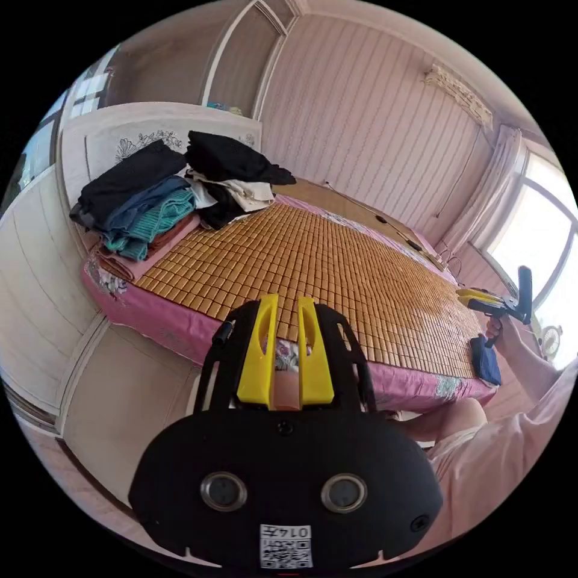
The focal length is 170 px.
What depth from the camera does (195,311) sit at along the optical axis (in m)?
0.364

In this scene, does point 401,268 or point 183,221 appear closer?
point 183,221

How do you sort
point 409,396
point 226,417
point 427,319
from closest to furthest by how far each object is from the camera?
point 226,417 → point 409,396 → point 427,319

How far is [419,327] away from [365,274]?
12.57 inches

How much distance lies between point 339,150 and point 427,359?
2071 mm

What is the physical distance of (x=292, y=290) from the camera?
49.1cm

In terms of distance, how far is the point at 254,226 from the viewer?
68.6 cm

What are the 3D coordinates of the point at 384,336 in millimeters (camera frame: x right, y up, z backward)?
(292, -130, -477)

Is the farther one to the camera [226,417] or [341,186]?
[341,186]

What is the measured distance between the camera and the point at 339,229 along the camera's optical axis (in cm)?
94.1

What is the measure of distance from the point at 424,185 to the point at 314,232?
75.67 inches

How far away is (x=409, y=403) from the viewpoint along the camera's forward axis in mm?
415

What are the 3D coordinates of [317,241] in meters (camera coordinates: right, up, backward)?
(0.119, 0.244, -0.743)

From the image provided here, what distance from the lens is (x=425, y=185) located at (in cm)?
140.8

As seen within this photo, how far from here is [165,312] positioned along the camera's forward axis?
13.88 inches

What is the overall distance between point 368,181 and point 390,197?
0.340 meters

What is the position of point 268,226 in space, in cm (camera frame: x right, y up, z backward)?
(-10.4, 31.0, -72.0)

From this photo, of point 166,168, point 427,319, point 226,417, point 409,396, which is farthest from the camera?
point 427,319

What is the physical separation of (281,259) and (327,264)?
185mm

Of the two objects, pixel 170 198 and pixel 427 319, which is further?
pixel 427 319

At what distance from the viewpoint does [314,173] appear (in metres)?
1.677

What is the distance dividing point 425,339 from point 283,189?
1362 millimetres

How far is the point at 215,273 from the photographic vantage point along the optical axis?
0.456m
